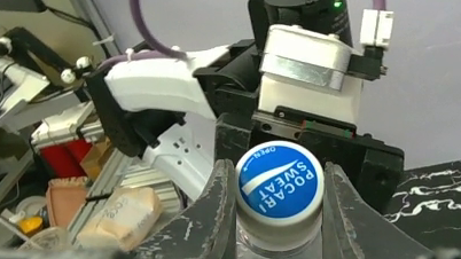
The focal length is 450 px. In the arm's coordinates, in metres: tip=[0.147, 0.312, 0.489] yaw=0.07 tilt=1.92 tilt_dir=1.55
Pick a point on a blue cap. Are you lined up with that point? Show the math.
Blue cap: at (279, 172)
Where the gripper would land, going straight down: (287, 175)
Offset right in the picture ≈ -0.001 m
Offset up in the picture ≈ -0.009 m
Picture right, in the arm's axes = (cos(yaw), sin(yaw)) = (cos(0.07), sin(0.07)) = (0.998, 0.070)
Picture up, in the arm's axes = (-sin(yaw), cos(yaw)) = (-0.070, 0.998)
Move = offset right · picture right + offset up · picture up = -0.001 · (0.998, 0.070) + (-0.009) · (-0.070, 0.998) = (0.000, -0.009) m
Target = tip + move = (0.147, 0.312) + (0.000, -0.009) = (0.147, 0.303) m
Distance to move = √(0.000² + (-0.009)²) = 0.009 m
Lined up (within 0.02 m)? 0.009 < 0.02, so yes
